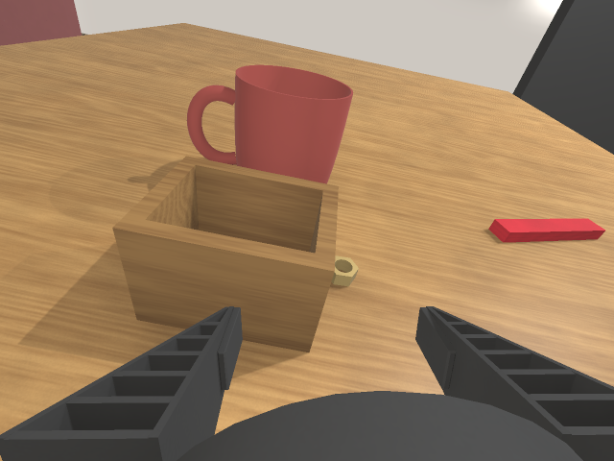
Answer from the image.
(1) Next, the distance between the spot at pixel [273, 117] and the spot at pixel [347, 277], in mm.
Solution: 108
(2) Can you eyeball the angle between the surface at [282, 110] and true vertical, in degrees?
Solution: 0
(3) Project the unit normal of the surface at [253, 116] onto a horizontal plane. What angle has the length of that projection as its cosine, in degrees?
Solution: 1
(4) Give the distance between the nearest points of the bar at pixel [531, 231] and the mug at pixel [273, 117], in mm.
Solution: 140
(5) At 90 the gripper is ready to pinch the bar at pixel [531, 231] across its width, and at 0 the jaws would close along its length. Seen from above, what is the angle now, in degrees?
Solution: 13
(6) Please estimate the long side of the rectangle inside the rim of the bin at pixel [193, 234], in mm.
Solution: 66
